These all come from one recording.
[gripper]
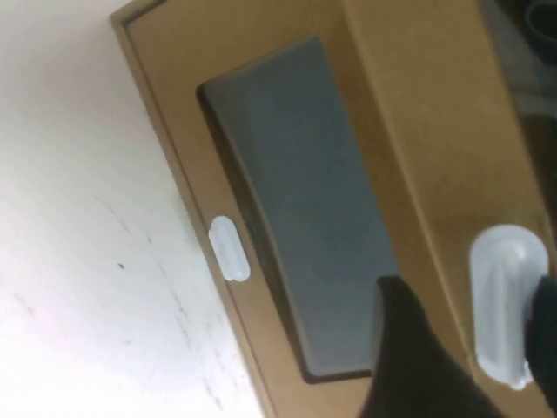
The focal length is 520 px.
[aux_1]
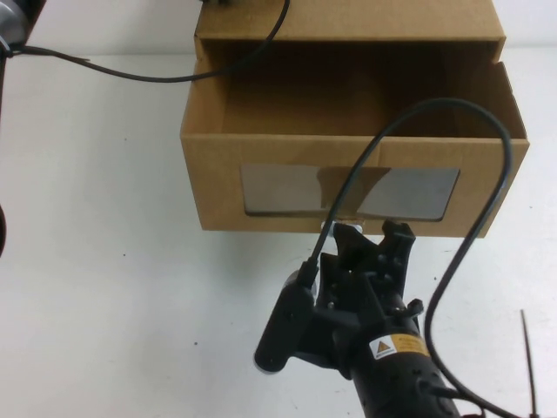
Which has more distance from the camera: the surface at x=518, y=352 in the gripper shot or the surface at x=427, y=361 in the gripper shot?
surface at x=518, y=352 in the gripper shot
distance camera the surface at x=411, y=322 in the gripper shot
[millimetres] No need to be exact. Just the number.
91
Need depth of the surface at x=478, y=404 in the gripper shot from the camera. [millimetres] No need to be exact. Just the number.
67
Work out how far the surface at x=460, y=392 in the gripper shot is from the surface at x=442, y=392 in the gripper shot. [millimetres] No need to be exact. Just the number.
2
